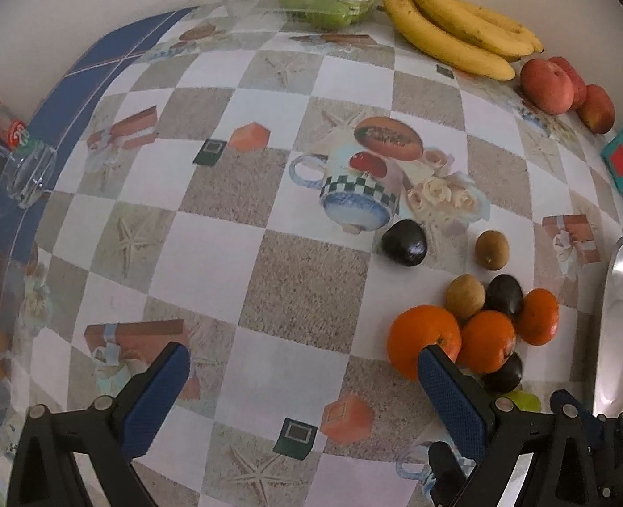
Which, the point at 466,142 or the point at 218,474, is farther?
the point at 466,142

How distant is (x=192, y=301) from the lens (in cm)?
15.5

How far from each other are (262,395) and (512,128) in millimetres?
307

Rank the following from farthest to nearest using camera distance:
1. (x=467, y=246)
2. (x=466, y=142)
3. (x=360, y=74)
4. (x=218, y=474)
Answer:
(x=360, y=74)
(x=466, y=142)
(x=467, y=246)
(x=218, y=474)

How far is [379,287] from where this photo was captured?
157 millimetres

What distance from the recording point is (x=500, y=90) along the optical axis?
0.211 metres

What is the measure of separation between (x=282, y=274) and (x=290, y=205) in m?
0.045

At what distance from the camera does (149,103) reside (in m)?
0.204

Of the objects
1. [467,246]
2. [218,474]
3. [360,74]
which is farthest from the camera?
[360,74]

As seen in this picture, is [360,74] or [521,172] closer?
[521,172]

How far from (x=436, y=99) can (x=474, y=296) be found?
0.568ft

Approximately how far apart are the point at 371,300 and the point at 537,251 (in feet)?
0.476

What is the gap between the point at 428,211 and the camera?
17.0 cm

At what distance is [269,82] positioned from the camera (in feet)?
0.670

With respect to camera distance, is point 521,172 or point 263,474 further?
point 521,172

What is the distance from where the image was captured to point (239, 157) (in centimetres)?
18.4

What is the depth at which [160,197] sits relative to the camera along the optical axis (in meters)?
0.176

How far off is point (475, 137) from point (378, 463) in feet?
0.820

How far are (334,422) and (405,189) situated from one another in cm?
15.2

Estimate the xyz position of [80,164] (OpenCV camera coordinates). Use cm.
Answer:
(-23.0, -9.3, 19.2)

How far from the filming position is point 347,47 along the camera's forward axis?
0.221m

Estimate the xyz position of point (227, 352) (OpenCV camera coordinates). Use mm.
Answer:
(-49, 57, 146)

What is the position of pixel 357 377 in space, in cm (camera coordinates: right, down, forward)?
(2.6, 6.9, 14.2)
